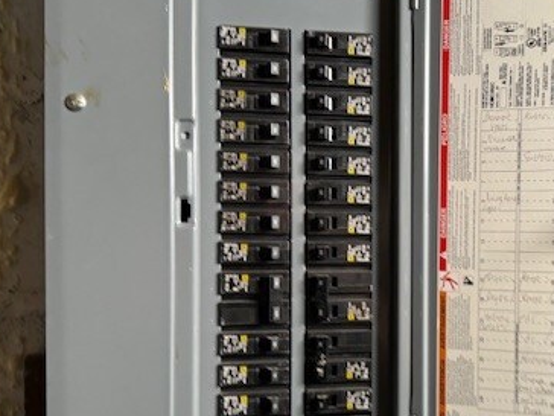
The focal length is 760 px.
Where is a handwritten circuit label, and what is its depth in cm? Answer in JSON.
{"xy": [501, 223], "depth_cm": 61.6}
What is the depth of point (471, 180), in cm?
62.2
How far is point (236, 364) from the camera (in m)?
0.621
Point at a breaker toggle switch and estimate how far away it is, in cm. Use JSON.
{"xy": [253, 131], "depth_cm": 61.7}
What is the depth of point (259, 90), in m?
0.620
